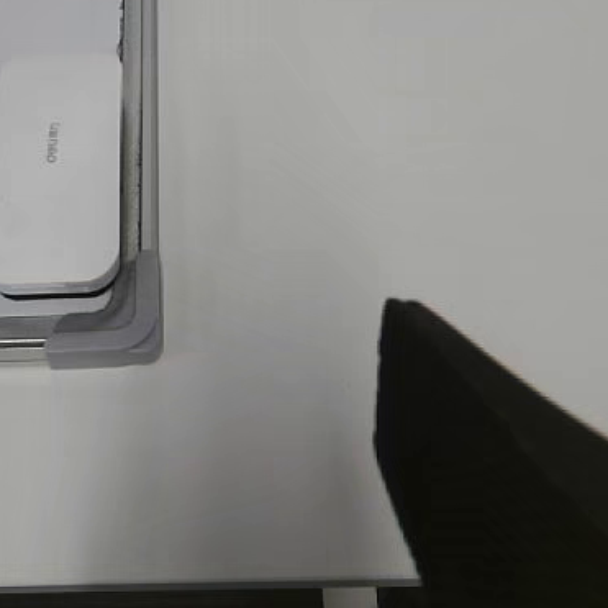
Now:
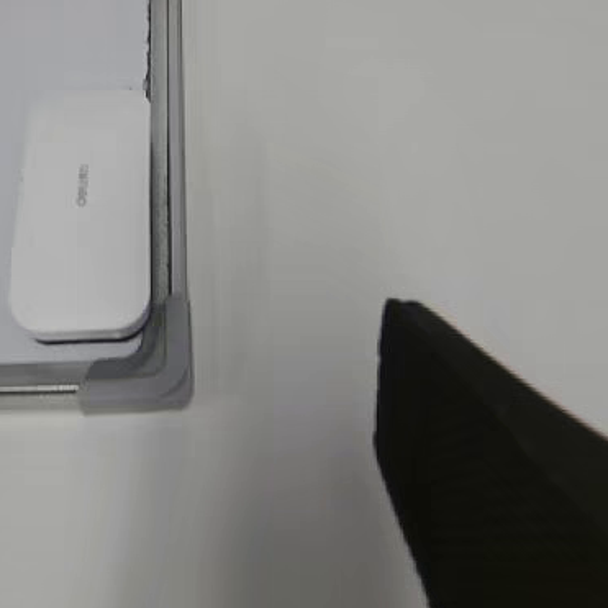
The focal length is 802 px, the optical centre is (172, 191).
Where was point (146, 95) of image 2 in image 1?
[119, 58]
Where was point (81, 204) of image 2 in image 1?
[50, 161]
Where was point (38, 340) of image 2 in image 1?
[5, 294]
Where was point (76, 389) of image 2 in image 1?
[43, 342]
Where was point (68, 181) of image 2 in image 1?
[38, 139]
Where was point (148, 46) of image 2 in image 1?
[122, 12]
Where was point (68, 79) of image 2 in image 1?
[39, 43]
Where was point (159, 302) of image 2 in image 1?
[129, 259]
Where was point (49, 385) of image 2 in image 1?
[17, 340]
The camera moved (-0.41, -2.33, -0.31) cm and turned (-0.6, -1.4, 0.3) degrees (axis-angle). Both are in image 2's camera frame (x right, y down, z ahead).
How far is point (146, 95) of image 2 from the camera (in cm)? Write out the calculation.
Same point in image 1: (119, 58)
Lens distortion: small
Without the rotation = (119, 58) rotated by (0.6, 1.4, -0.3) degrees = (138, 50)
Disparity in y = 50 - 95 = -45 px
Pixels from centre = 50 - 191 = -141 px
Depth = (focal length * move down - pixels from centre * move ahead) / disparity = (802 * (-2.33) - (-141) * (-0.31)) / (-45) = (-1868.66 - 43.71) / (-45) = -1912.37 / (-45) = 42.5 cm
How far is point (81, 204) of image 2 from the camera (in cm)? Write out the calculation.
Same point in image 1: (50, 161)
Lens distortion: small
Without the rotation = (50, 161) rotated by (0.6, 1.4, -0.3) degrees = (70, 153)
Disparity in y = 153 - 204 = -51 px
Pixels from centre = 153 - 191 = -38 px
Depth = (focal length * move down - pixels from centre * move ahead) / disparity = (802 * (-2.33) - (-38) * (-0.31)) / (-51) = (-1868.66 - 11.78) / (-51) = -1880.44 / (-51) = 36.9 cm
